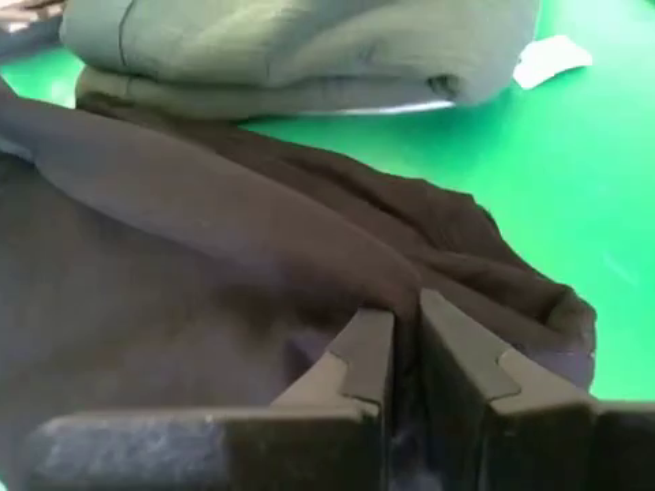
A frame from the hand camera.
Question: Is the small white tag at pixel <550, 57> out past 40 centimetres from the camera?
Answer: No

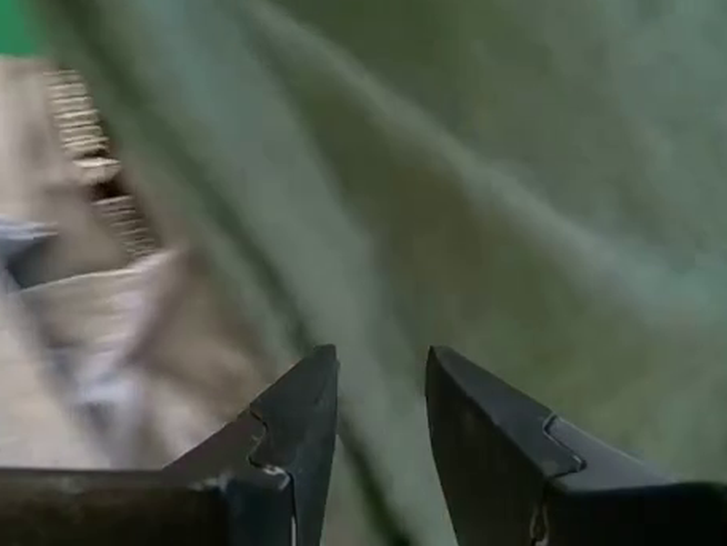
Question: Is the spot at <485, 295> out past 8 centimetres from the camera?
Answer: Yes

